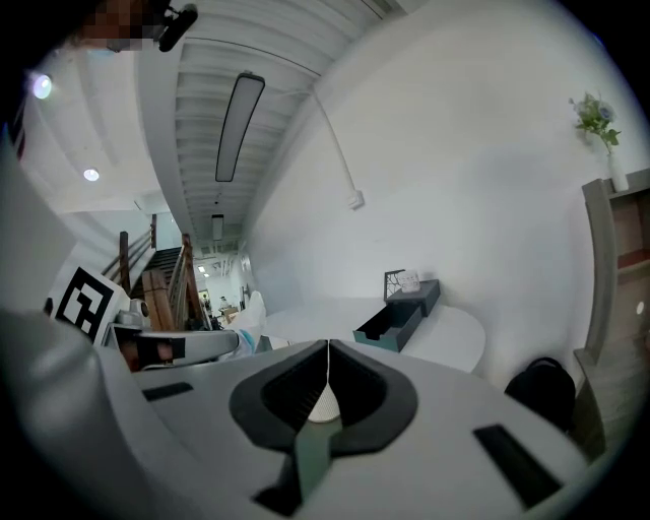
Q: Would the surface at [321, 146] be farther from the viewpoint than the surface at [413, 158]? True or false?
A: True.
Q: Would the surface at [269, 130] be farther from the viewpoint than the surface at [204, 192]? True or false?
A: False.
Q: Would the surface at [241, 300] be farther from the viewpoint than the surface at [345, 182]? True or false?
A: True.
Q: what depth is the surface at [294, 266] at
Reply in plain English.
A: The distance from the camera to the surface at [294, 266] is 1.52 meters.
